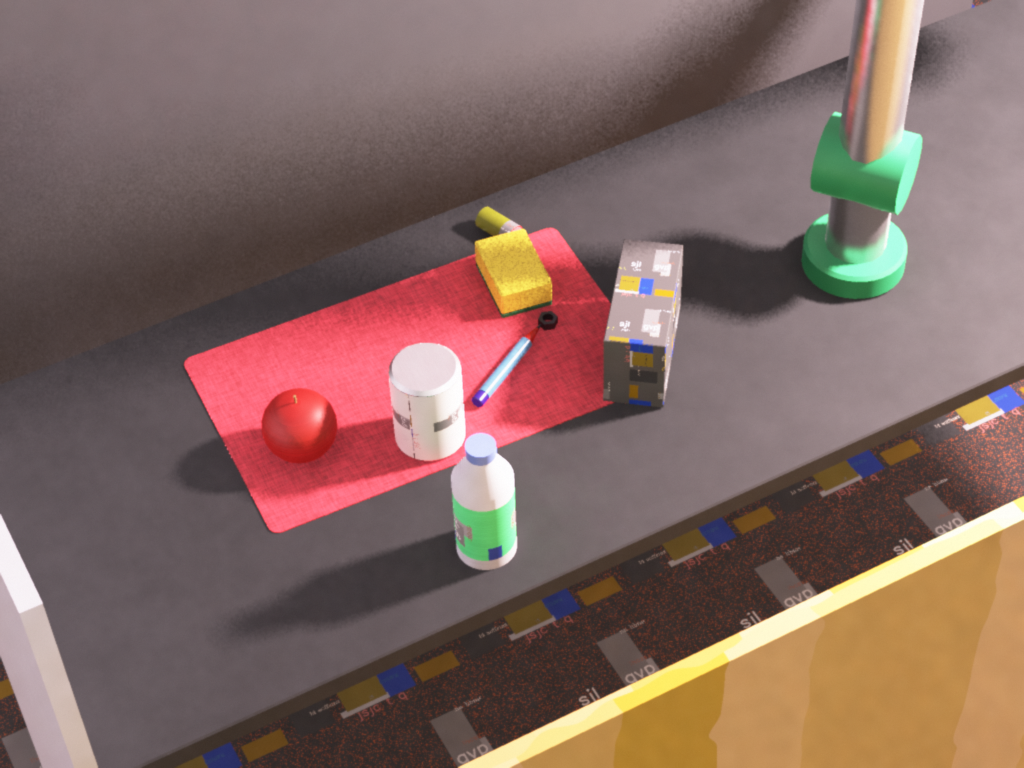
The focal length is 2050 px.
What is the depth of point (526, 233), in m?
2.322
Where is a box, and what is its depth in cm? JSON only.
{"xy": [642, 323], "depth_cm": 214.1}
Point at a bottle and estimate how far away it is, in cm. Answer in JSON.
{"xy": [484, 505], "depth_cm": 197.8}
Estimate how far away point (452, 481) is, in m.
1.989
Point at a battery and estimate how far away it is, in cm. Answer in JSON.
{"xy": [495, 222], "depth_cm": 235.2}
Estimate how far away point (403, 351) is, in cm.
210.5
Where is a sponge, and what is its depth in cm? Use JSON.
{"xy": [513, 273], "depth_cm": 227.8}
